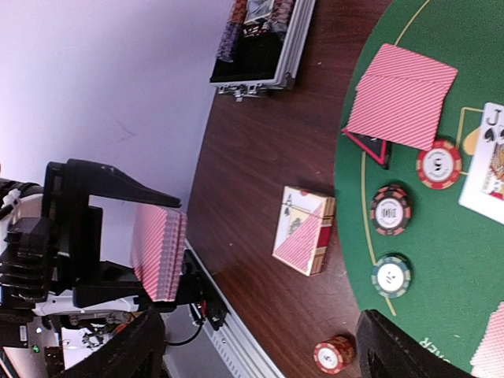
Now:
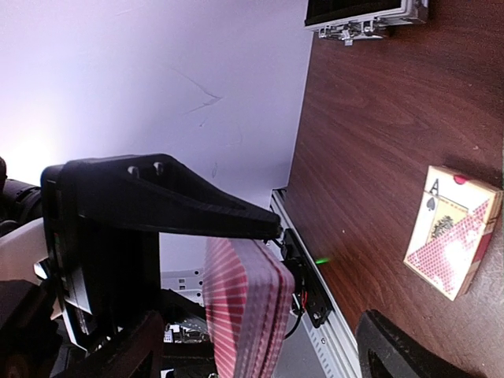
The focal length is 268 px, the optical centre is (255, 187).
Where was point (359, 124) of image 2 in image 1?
[242, 161]
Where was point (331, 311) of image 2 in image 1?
[227, 313]
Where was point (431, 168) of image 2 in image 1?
[286, 187]
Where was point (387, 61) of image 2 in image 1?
[265, 114]
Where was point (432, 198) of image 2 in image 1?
[287, 207]
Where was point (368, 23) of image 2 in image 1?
[252, 87]
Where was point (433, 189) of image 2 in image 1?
[288, 201]
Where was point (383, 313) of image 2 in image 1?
[267, 302]
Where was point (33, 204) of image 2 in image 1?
[24, 188]
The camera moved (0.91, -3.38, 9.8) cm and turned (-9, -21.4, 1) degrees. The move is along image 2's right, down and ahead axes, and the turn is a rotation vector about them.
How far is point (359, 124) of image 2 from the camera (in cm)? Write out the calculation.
In image 1: (242, 161)
Lens distortion: too large to triangulate
Depth ≈ 30.4 cm
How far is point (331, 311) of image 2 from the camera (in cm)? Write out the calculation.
In image 1: (227, 313)
Lens distortion: too large to triangulate
Depth ≈ 37.0 cm
